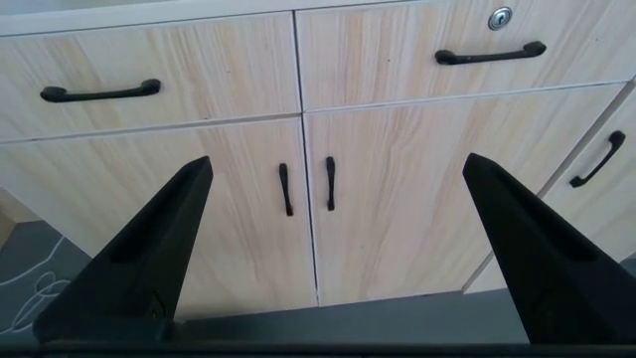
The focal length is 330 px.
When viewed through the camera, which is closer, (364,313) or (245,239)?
(245,239)

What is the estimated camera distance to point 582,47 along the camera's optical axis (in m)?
0.43

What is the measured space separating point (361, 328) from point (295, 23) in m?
0.92

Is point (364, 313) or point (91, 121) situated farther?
point (364, 313)

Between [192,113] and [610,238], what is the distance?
3.574ft

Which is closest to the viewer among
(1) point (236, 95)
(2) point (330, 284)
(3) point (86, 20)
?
(3) point (86, 20)

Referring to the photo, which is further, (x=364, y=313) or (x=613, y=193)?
(x=364, y=313)

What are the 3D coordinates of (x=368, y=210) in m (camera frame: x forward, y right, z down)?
(0.630, 0.095, 0.061)

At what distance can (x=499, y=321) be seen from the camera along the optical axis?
3.263ft

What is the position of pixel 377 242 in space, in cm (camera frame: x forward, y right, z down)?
(72.4, 12.9, 14.0)

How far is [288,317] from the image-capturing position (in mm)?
1033

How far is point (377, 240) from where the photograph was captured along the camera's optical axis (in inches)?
28.36

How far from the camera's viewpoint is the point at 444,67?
0.42 meters

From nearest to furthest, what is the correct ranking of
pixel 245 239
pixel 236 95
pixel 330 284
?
pixel 236 95, pixel 245 239, pixel 330 284

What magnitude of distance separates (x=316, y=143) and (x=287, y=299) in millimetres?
609

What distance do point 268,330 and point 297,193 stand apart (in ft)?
2.10

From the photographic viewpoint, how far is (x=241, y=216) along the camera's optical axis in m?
0.60

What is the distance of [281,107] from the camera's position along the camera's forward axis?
431 millimetres

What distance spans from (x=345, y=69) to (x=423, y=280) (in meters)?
0.73

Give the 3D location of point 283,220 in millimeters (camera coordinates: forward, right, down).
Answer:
(623, -66, 79)

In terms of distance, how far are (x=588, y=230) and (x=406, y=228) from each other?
502 mm

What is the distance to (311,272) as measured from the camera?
0.81m

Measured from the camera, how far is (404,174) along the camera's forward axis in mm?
567
